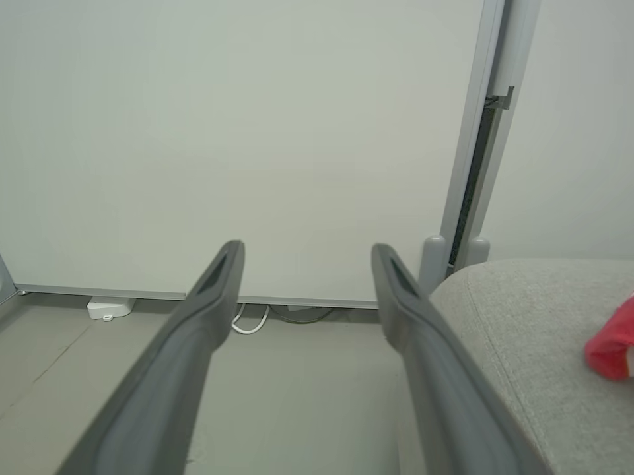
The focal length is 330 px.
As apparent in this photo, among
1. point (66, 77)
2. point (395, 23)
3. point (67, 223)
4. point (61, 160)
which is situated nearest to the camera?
point (395, 23)

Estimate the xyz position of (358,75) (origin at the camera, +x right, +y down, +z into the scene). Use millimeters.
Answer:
(64, -249, 495)

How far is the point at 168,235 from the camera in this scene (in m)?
0.65

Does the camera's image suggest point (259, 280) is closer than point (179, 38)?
No

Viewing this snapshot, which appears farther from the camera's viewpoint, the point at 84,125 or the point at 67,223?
the point at 67,223

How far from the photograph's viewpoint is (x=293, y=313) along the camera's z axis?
766 mm

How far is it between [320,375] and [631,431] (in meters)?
0.51

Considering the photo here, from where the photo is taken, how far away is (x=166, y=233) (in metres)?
0.64

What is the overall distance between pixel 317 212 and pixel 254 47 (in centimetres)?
28.7

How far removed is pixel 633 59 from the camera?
45.6cm

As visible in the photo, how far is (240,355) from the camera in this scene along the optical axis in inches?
26.12

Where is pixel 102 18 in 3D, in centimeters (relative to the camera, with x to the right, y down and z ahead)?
(-33.0, -33.6, 47.1)

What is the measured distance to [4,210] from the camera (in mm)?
639

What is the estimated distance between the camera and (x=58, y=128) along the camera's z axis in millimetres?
553

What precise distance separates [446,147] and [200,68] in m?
0.42

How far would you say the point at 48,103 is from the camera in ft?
1.75

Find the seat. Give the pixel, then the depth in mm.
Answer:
(524,344), 241 mm

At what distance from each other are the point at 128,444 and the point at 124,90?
0.61 m
